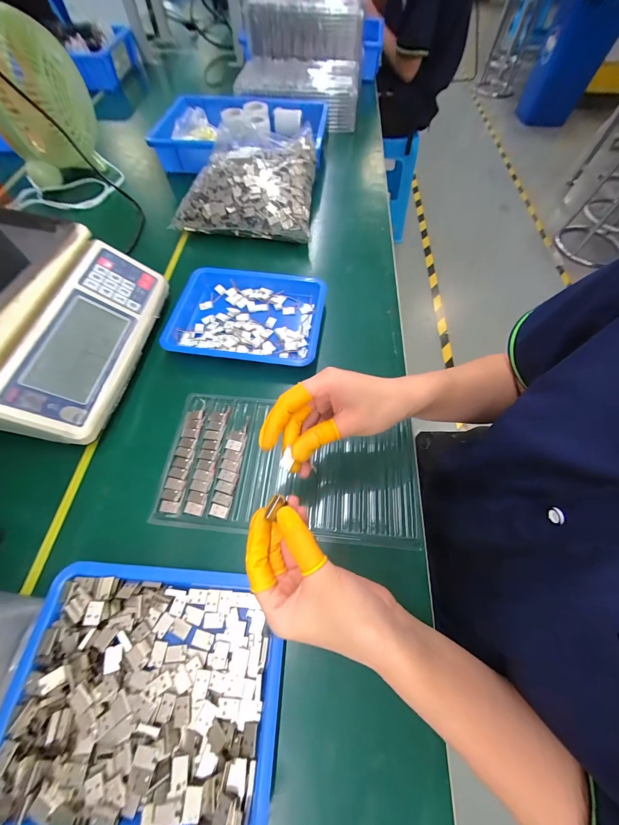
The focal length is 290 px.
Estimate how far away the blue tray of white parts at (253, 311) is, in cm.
44.2
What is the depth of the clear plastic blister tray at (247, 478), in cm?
35.1
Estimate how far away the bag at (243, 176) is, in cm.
55.7
